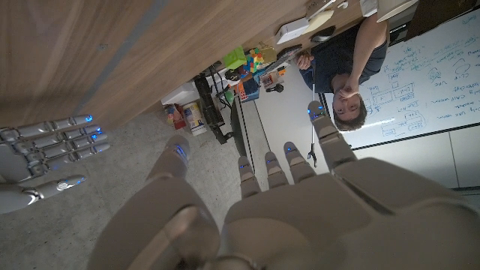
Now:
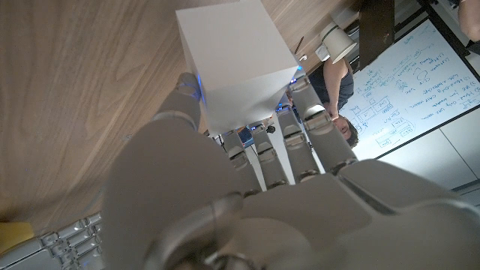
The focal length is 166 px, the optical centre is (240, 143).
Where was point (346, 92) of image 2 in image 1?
[372, 67]
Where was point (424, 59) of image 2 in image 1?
[474, 50]
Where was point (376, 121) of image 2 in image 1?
[389, 108]
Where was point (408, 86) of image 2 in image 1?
[441, 78]
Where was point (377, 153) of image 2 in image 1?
[377, 140]
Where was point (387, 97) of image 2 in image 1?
[413, 84]
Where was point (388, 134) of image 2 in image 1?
[396, 124]
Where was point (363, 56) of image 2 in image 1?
[414, 24]
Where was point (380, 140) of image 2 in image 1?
[385, 128]
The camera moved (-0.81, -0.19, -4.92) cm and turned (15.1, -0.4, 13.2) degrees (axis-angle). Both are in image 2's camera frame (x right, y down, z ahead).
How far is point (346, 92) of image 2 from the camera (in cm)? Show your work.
In image 1: (372, 67)
Lens distortion: small, but non-square pixels can throw off triangulation
Depth by eye ≈ 114.4 cm
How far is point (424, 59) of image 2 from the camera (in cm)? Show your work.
In image 1: (474, 50)
Lens distortion: small, but non-square pixels can throw off triangulation
Depth by eye ≈ 142.2 cm
